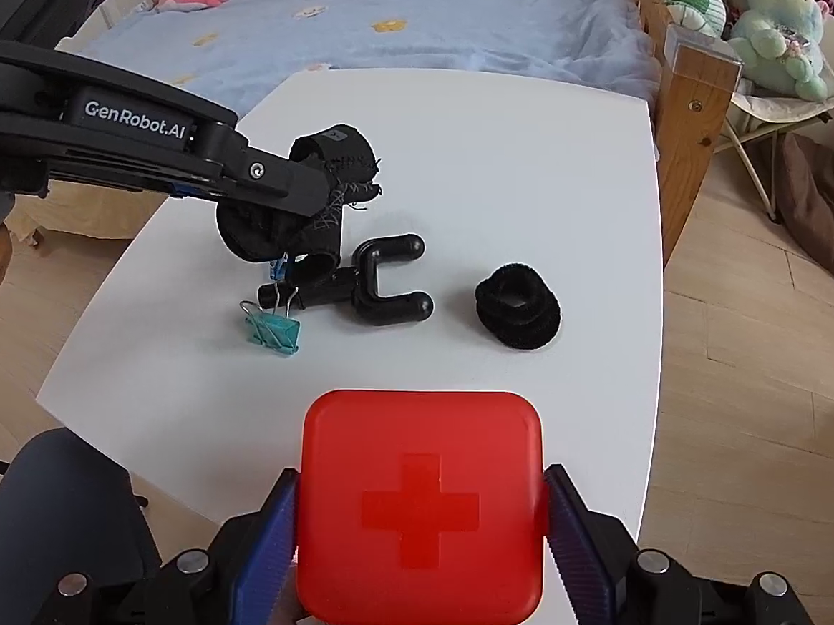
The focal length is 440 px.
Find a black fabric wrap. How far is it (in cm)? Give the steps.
Position in the image: (517, 307)
Edges: (492, 274), (544, 344)
Size in the image = √((544 - 492)² + (344 - 274)²) = 87 px
Physical size ≈ 3.7 cm
Depth = focal length × physical size / size in the image = 440 × 3.7 / 87 = 18.7 cm
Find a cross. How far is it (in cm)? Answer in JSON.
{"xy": [417, 510], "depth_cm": 10.0}
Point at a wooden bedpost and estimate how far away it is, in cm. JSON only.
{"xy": [696, 91], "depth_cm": 26.5}
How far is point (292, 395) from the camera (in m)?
0.190
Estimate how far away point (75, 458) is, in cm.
24.6
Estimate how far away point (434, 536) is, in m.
0.098
